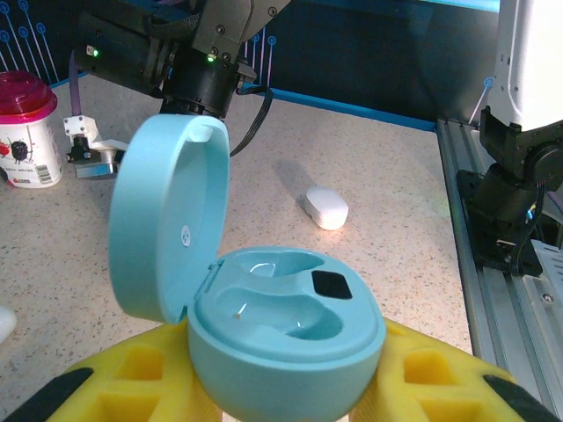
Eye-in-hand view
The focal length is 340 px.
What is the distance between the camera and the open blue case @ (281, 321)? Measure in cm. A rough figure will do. Approx. 7 cm
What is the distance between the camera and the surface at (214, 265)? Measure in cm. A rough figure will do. Approx. 9 cm
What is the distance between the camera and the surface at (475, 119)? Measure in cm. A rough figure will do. Approx. 67 cm
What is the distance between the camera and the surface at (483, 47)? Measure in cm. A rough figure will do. Approx. 60 cm
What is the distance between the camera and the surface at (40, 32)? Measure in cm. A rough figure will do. Approx. 62 cm
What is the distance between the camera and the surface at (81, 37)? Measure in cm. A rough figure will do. Approx. 26 cm
